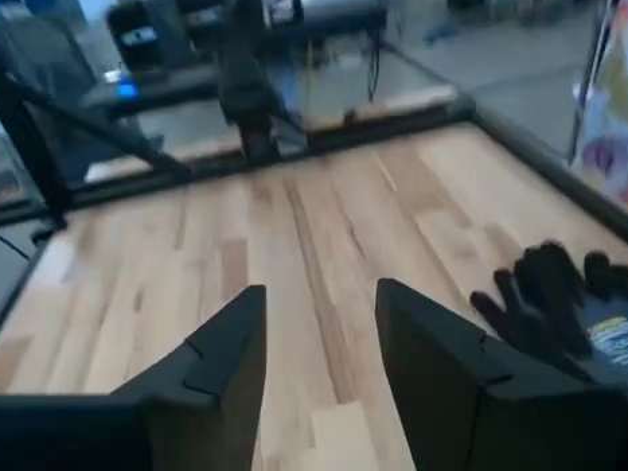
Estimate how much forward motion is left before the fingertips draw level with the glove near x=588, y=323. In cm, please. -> 22.7 cm
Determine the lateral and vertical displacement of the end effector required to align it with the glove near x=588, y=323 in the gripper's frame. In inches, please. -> right 10.0 in, down 6.0 in
